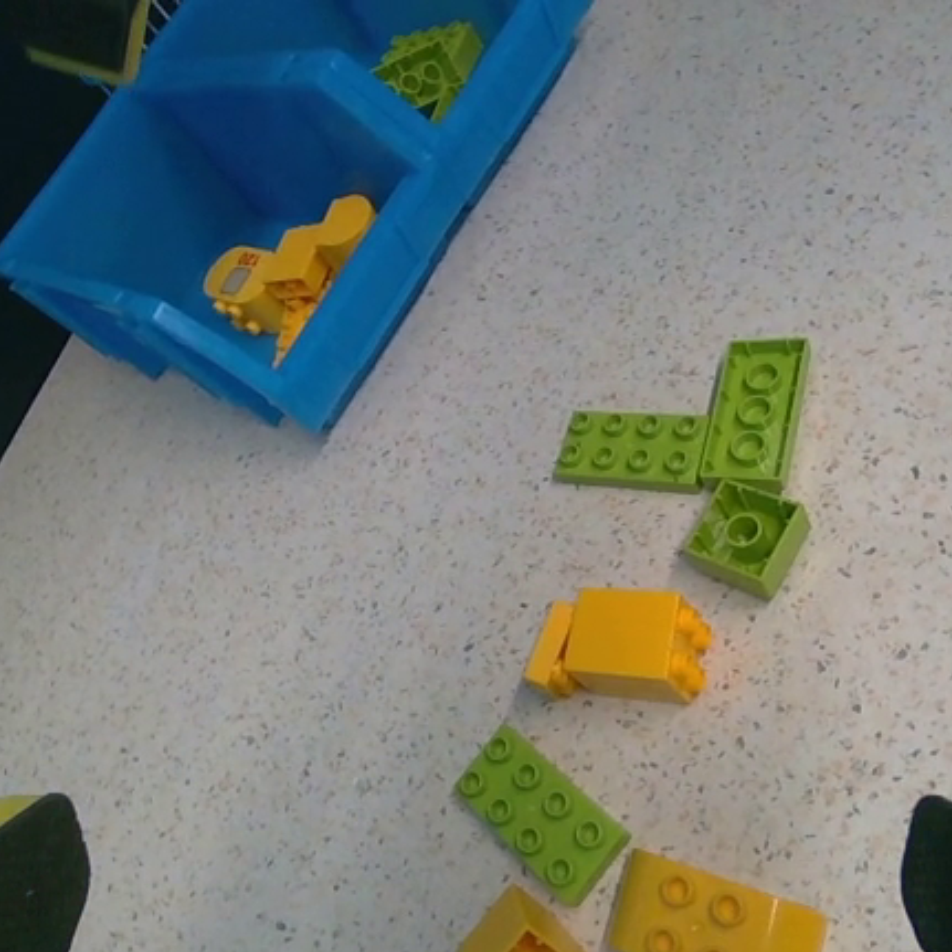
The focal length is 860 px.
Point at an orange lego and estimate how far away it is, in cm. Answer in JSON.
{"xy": [734, 939], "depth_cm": 25.2}
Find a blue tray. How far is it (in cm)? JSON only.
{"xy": [252, 120], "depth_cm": 48.3}
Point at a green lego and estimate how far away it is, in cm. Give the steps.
Location: (566, 840)
Endpoints: (475, 759), (601, 872)
Size in pixels = √((601 - 475)² + (872 - 759)²) = 169 px
Physical size ≈ 6.3 cm
Distance = focal length · physical size / size in pixels = 860 · 6.3 / 169 = 32.1 cm
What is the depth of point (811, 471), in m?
0.326
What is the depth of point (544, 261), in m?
0.447
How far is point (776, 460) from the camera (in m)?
0.328
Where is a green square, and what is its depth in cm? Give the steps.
Location: (749, 535)
Endpoints: (726, 581), (770, 494)
Size in pixels = √((770 - 726)² + (581 - 494)²) = 97 px
Physical size ≈ 3.5 cm
Distance = focal length · physical size / size in pixels = 860 · 3.5 / 97 = 31.0 cm
